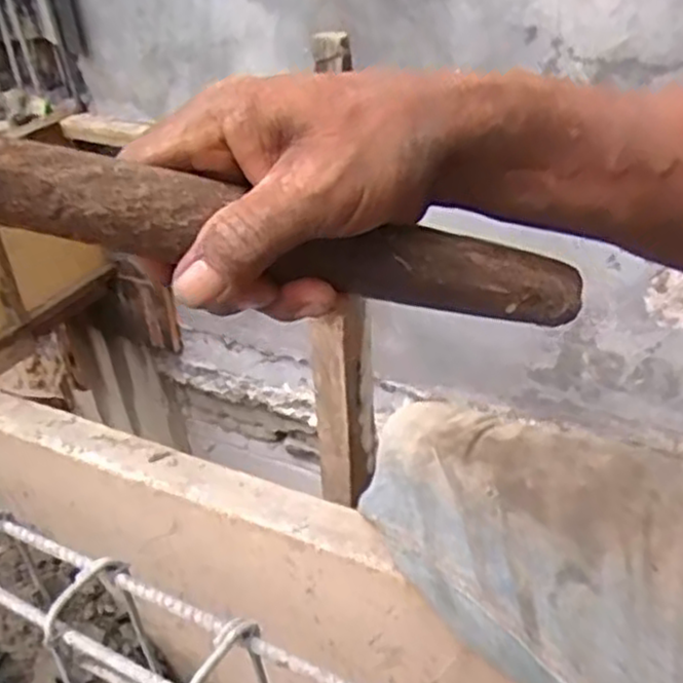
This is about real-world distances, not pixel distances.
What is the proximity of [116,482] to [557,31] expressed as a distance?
0.877m

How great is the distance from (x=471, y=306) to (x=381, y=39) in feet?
3.336

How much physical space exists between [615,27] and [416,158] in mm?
976

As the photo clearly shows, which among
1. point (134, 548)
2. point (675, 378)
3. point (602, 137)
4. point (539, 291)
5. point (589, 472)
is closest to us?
point (602, 137)

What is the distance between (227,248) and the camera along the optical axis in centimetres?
25.5

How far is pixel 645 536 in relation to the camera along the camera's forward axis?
1.488ft

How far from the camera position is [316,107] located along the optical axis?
0.862 ft

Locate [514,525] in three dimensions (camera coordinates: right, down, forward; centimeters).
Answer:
(11.1, 12.0, 50.5)

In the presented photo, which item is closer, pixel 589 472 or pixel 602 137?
pixel 602 137

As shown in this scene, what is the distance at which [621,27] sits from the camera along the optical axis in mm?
1105

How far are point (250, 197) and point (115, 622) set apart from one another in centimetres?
67.6

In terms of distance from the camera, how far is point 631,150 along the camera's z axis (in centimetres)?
32.6

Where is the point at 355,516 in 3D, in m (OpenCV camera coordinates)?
(0.011, 0.145, 0.637)

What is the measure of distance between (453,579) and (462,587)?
0.035 ft

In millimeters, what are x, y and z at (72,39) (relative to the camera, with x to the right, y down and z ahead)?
(-527, -589, 1505)

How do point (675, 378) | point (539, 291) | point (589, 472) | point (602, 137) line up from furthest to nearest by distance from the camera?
point (675, 378) → point (589, 472) → point (539, 291) → point (602, 137)

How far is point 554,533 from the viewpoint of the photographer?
0.482m

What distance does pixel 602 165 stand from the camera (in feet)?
1.072

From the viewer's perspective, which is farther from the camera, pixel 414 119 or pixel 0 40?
pixel 0 40

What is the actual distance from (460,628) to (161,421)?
5.923 feet

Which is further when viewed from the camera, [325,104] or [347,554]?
[347,554]

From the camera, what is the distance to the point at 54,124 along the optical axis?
1.604 meters

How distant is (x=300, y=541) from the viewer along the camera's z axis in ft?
2.042
